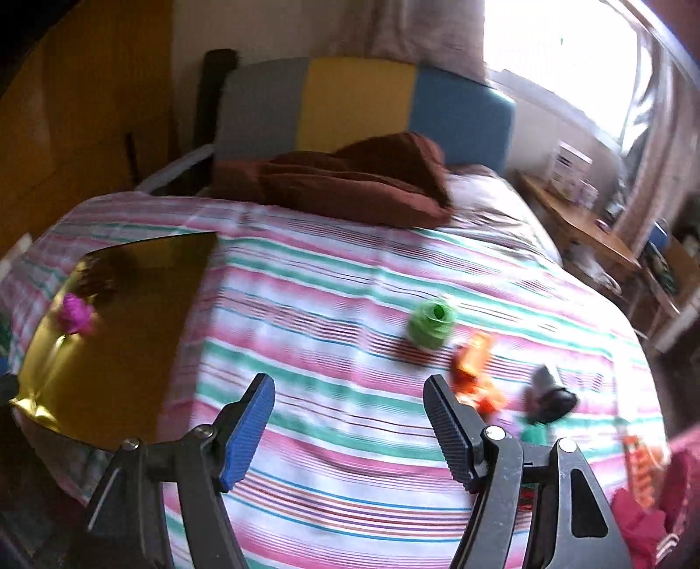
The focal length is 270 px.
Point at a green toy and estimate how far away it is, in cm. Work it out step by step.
Location: (430, 327)
Endpoints: (412, 311), (453, 332)
Apparent size = √((453 − 412)² + (332 − 311)²) = 46 px
Actual size ≈ 5.0 cm
Distance = focal length × actual size / apparent size = 270 × 5.0 / 46 = 29.3 cm
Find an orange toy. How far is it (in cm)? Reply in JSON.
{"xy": [474, 369], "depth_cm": 24.6}
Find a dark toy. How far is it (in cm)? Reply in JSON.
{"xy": [550, 396], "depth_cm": 21.5}
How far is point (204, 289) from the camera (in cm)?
24.8
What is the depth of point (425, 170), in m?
0.445
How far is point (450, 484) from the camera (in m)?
0.189
